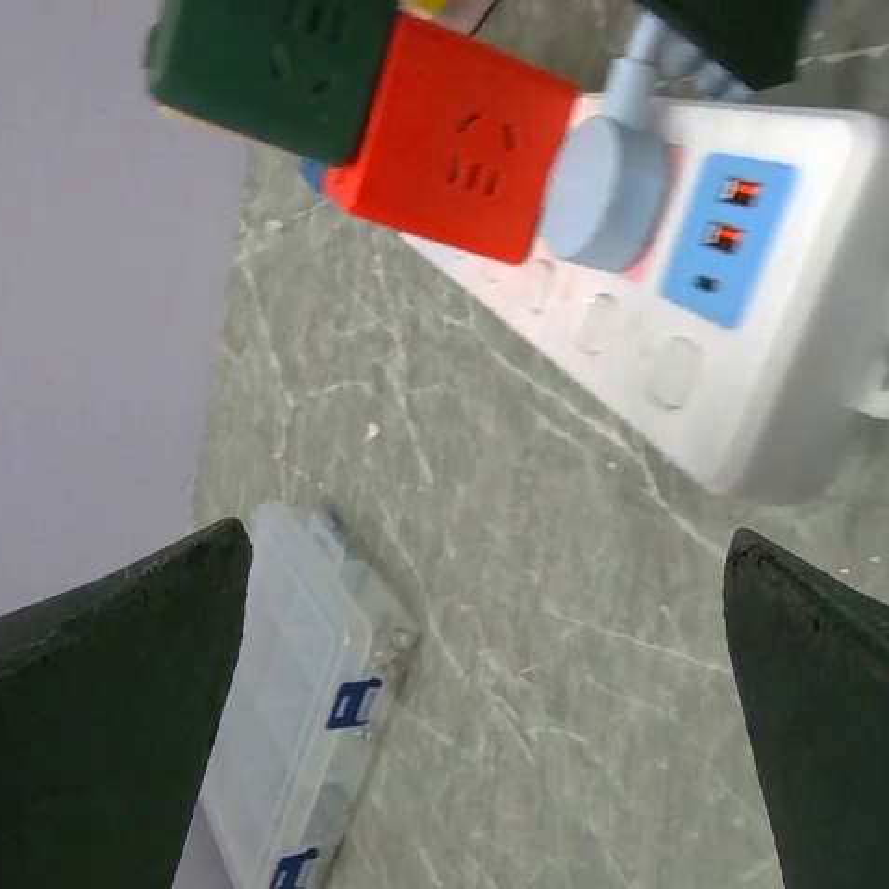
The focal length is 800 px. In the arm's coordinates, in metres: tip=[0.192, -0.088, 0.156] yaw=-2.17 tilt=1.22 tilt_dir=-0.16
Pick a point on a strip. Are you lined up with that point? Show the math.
Strip: at (817, 352)
Spot straight below the gripper: (869, 549)
Error right in the image: about 0.041 m (as if seen from straight overhead; perspective puts the point's pixel left of the landing spot)
Error up in the image: about 0.037 m
Image right, in the arm's axes = (cos(yaw), sin(yaw)) = (cos(-2.17), sin(-2.17)) = (-0.564, -0.826)
Image up, in the arm's axes = (-sin(yaw), cos(yaw)) = (0.826, -0.564)
Move = error right * image right + error up * image up = 0.041 * (-0.564, -0.826) + 0.037 * (0.826, -0.564) = (0.007, -0.055) m
Goal = tip + move = (0.192, -0.088) + (0.007, -0.055) = (0.199, -0.143) m
Distance to move = sqrt(0.007^2 + (-0.055)^2) = 0.055 m
Lined up (within 0.02 m)? 0.055 >= 0.02, so no
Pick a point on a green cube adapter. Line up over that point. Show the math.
Green cube adapter: at (273, 65)
Spot straight below the gripper: (869, 549)
Error right in the image: about -0.074 m
Error up in the image: about 0.125 m
Image right, in the arm's axes = (cos(yaw), sin(yaw)) = (cos(-2.17), sin(-2.17)) = (-0.564, -0.826)
Image up, in the arm's axes = (-sin(yaw), cos(yaw)) = (0.826, -0.564)
Move = error right * image right + error up * image up = -0.074 * (-0.564, -0.826) + 0.125 * (0.826, -0.564) = (0.145, -0.009) m
Goal = tip + move = (0.192, -0.088) + (0.145, -0.009) = (0.337, -0.097) m
Distance to move = sqrt(0.145^2 + (-0.009)^2) = 0.145 m
Lined up to begin with (within 0.02 m)? 0.145 >= 0.02, so no
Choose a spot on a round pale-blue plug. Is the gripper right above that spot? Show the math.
Round pale-blue plug: at (606, 186)
Spot straight below the gripper: (869, 549)
Error right in the image: about -0.003 m
Error up in the image: about 0.083 m
Image right, in the arm's axes = (cos(yaw), sin(yaw)) = (cos(-2.17), sin(-2.17)) = (-0.564, -0.826)
Image up, in the arm's axes = (-sin(yaw), cos(yaw)) = (0.826, -0.564)
Move = error right * image right + error up * image up = -0.003 * (-0.564, -0.826) + 0.083 * (0.826, -0.564) = (0.070, -0.044) m
Goal = tip + move = (0.192, -0.088) + (0.070, -0.044) = (0.262, -0.132) m
Distance to move = sqrt(0.070^2 + (-0.044)^2) = 0.083 m
Lined up (within 0.02 m)? 0.083 >= 0.02, so no
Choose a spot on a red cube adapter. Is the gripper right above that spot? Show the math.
Red cube adapter: at (458, 139)
Spot straight below the gripper: (869, 549)
Error right in the image: about -0.066 m
Error up in the image: about 0.122 m
Image right, in the arm's axes = (cos(yaw), sin(yaw)) = (cos(-2.17), sin(-2.17)) = (-0.564, -0.826)
Image up, in the arm's axes = (-sin(yaw), cos(yaw)) = (0.826, -0.564)
Move = error right * image right + error up * image up = -0.066 * (-0.564, -0.826) + 0.122 * (0.826, -0.564) = (0.138, -0.014) m
Goal = tip + move = (0.192, -0.088) + (0.138, -0.014) = (0.330, -0.102) m
Distance to move = sqrt(0.138^2 + (-0.014)^2) = 0.139 m
Lined up (within 0.02 m)? 0.139 >= 0.02, so no
